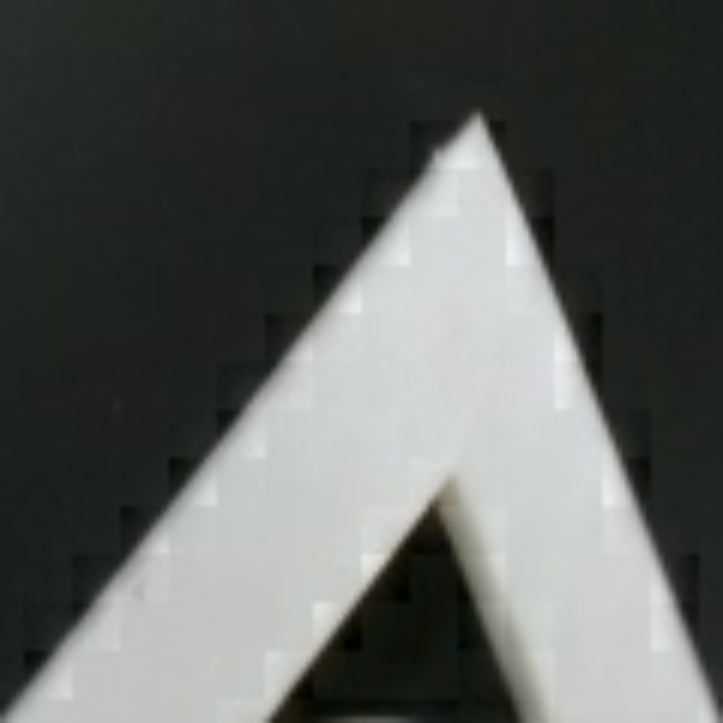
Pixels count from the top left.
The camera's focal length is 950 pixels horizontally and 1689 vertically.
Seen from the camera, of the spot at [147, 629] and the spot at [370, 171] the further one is the spot at [370, 171].
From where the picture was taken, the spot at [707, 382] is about 6.8 inches away.
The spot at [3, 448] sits 6.2 inches from the camera.
